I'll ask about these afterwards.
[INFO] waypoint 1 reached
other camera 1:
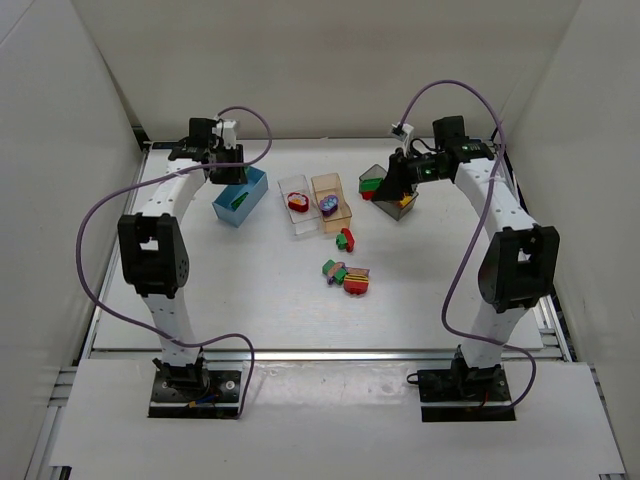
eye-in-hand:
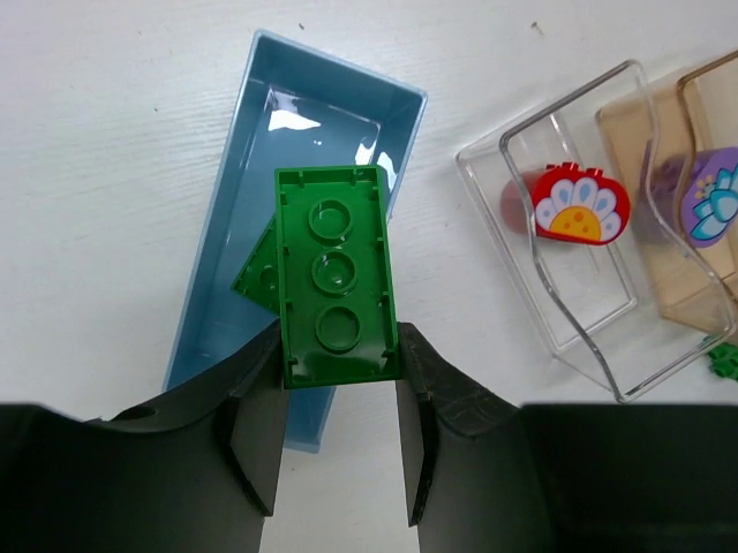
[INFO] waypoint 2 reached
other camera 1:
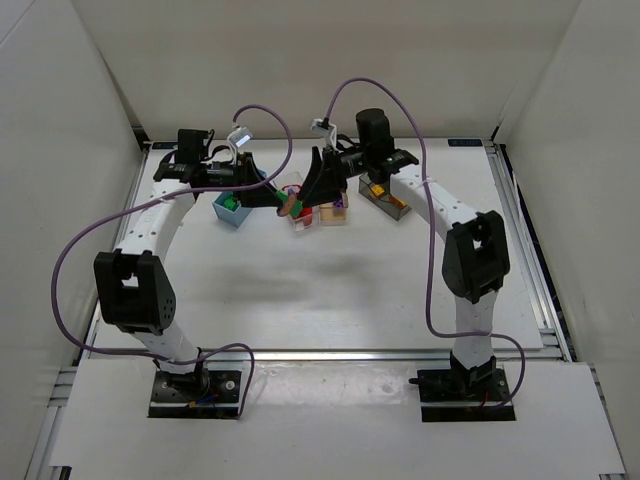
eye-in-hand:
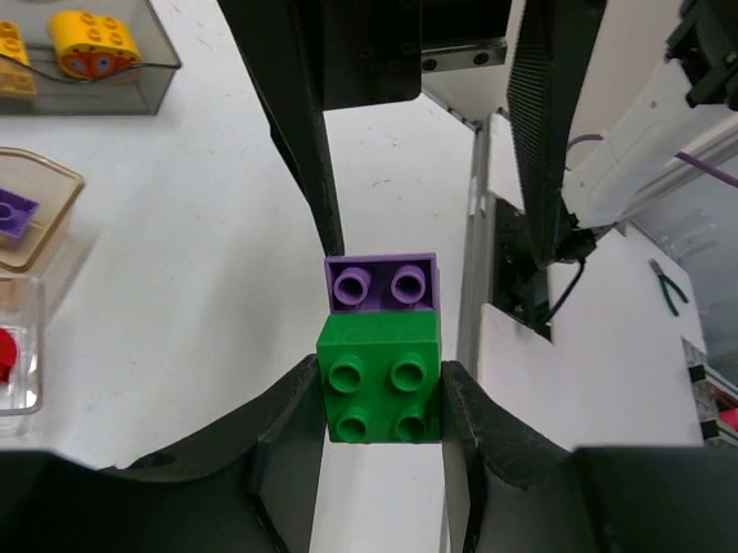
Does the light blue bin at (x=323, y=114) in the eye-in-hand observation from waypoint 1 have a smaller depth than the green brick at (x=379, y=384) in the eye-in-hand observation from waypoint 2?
No.
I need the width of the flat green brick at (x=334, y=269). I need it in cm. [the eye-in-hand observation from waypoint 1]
Roughly 3.1 cm.
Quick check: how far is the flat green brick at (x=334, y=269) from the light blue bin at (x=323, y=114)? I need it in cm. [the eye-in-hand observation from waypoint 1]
Roughly 14.9 cm.
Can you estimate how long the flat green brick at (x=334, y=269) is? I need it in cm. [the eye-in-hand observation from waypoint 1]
Roughly 6.3 cm.
